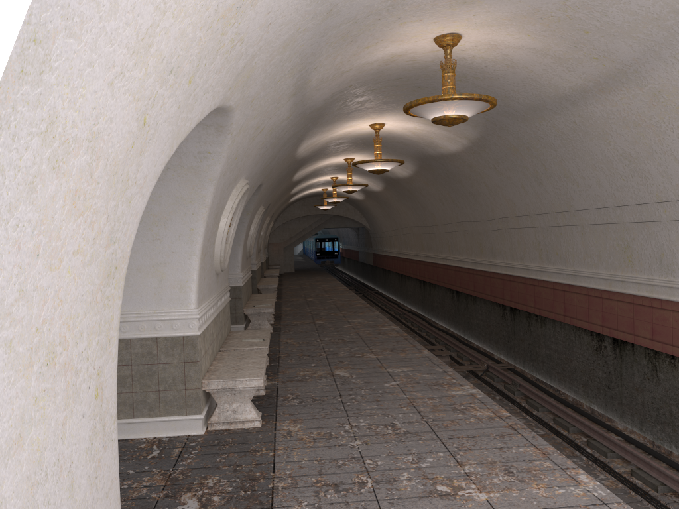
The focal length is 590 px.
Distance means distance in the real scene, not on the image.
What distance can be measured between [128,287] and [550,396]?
7.61m

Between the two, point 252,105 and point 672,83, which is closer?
point 252,105

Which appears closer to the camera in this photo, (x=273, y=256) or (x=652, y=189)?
(x=652, y=189)

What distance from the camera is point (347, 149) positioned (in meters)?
14.2

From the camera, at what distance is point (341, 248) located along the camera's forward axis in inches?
1931

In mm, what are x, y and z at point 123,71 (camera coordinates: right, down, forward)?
(-777, -658, 2109)

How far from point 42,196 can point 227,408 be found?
4.46 metres

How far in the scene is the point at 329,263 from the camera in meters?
47.9

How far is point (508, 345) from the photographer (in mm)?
12916

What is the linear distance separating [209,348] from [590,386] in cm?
631

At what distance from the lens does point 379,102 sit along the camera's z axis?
30.5ft

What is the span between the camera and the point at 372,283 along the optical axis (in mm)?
32846

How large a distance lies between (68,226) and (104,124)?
39 cm

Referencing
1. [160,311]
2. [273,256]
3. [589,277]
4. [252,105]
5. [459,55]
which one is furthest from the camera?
[273,256]

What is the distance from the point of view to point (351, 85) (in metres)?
7.55

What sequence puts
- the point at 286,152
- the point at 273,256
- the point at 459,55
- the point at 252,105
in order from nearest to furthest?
the point at 252,105
the point at 459,55
the point at 286,152
the point at 273,256

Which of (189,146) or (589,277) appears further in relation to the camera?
(589,277)

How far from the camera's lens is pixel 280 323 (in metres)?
13.2

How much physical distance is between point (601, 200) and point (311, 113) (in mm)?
4267

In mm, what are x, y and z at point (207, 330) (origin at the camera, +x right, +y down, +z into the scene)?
(-1442, 832, 6444)

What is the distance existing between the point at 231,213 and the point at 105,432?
4249 mm

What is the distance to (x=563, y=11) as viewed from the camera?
5.46m

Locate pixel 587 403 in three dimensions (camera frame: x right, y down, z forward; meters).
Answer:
(4.03, 2.43, 9.58)
